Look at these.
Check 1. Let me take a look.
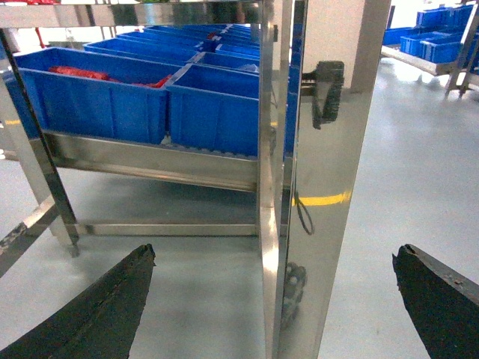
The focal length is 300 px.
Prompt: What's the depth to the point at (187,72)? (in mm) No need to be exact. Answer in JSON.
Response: {"result_mm": 968}

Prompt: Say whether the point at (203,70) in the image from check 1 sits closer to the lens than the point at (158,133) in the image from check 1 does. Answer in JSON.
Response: {"result": false}

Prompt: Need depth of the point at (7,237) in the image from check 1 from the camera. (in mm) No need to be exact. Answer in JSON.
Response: {"result_mm": 673}

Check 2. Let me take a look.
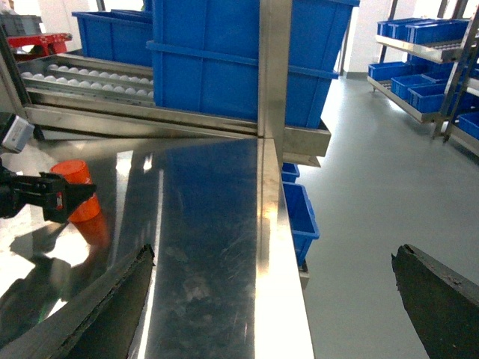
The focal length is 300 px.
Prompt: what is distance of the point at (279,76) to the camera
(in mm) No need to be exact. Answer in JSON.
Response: {"result_mm": 664}

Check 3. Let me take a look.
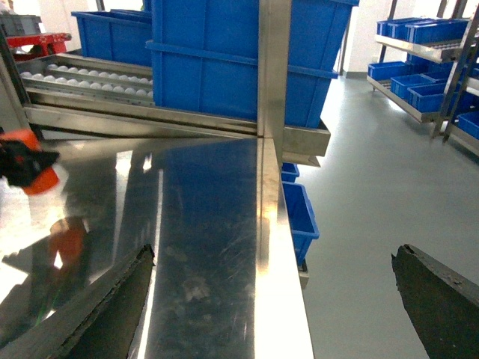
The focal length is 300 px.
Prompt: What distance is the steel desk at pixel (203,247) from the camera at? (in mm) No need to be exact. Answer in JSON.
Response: {"result_mm": 403}

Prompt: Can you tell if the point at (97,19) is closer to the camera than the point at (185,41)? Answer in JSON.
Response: {"result": false}

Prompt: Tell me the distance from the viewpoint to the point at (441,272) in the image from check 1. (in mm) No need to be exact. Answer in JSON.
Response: {"result_mm": 81}

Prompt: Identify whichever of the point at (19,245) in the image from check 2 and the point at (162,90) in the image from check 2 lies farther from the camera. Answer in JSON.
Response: {"result": "point at (162,90) in the image from check 2"}

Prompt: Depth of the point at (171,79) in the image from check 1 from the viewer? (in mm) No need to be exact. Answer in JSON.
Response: {"result_mm": 853}

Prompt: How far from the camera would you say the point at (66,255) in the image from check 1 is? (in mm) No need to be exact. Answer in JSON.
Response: {"result_mm": 890}

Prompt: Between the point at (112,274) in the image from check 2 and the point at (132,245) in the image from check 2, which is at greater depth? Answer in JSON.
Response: {"result": "point at (132,245) in the image from check 2"}

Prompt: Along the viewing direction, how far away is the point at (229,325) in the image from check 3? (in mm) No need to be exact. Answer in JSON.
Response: {"result_mm": 302}

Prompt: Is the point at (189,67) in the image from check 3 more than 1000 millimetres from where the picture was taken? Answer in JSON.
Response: {"result": false}

